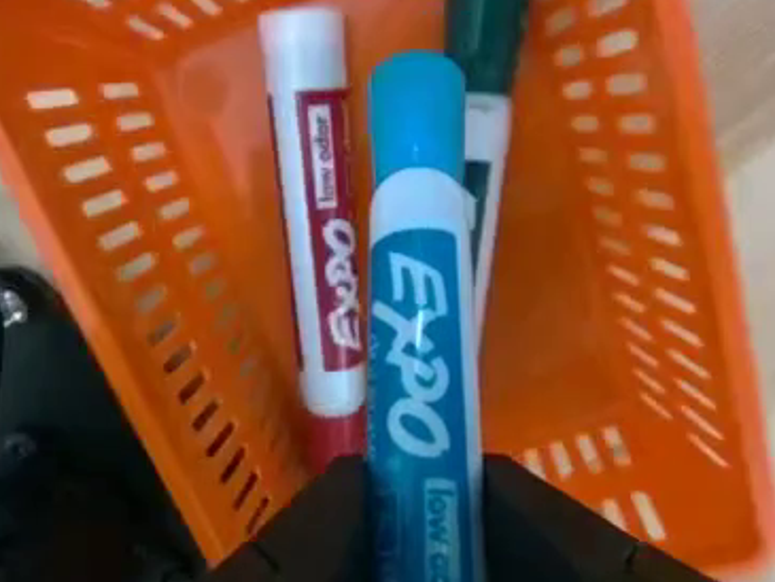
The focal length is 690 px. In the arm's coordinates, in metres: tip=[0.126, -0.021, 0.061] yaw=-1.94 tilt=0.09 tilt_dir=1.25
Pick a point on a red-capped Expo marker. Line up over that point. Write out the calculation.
Red-capped Expo marker: at (313, 215)
Where the gripper would land: (427, 490)
Error right in the picture ~ -0.026 m
Error up in the picture ~ 0.035 m
Picture right, in the arm's axes = (cos(yaw), sin(yaw)) = (cos(-1.94), sin(-1.94)) = (-0.361, -0.933)
Picture up, in the arm's axes = (-sin(yaw), cos(yaw)) = (0.933, -0.361)
Move = error right * picture right + error up * picture up = -0.026 * (-0.361, -0.933) + 0.035 * (0.933, -0.361) = (0.042, 0.012) m
New position = tip + move = (0.126, -0.021) + (0.042, 0.012) = (0.168, -0.009) m
Distance to move = sqrt(0.042**2 + 0.012**2) = 0.044 m
Lined up before moving (within 0.02 m)? 0.044 >= 0.02, so no
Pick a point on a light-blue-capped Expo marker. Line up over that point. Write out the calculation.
Light-blue-capped Expo marker: at (415, 385)
Where the gripper would land: (427, 490)
Error right in the picture ~ -0.002 m
Error up in the picture ~ 0.022 m
Picture right, in the arm's axes = (cos(yaw), sin(yaw)) = (cos(-1.94), sin(-1.94)) = (-0.361, -0.933)
Picture up, in the arm's axes = (-sin(yaw), cos(yaw)) = (0.933, -0.361)
Move = error right * picture right + error up * picture up = -0.002 * (-0.361, -0.933) + 0.022 * (0.933, -0.361) = (0.021, -0.006) m
New position = tip + move = (0.126, -0.021) + (0.021, -0.006) = (0.147, -0.027) m
Distance to move = sqrt(0.021**2 + (-0.006)**2) = 0.022 m
Lined up before moving (within 0.02 m)? 0.022 >= 0.02, so no
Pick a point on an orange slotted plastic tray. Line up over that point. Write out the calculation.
Orange slotted plastic tray: at (646, 258)
Where the gripper would land: (427, 490)
Error right in the picture ~ 0.045 m
Error up in the picture ~ 0.028 m
Picture right, in the arm's axes = (cos(yaw), sin(yaw)) = (cos(-1.94), sin(-1.94)) = (-0.361, -0.933)
Picture up, in the arm's axes = (-sin(yaw), cos(yaw)) = (0.933, -0.361)
Move = error right * picture right + error up * picture up = 0.045 * (-0.361, -0.933) + 0.028 * (0.933, -0.361) = (0.010, -0.052) m
New position = tip + move = (0.126, -0.021) + (0.010, -0.052) = (0.136, -0.073) m
Distance to move = sqrt(0.010**2 + (-0.052)**2) = 0.053 m
Lined up before moving (within 0.02 m)? 0.053 >= 0.02, so no
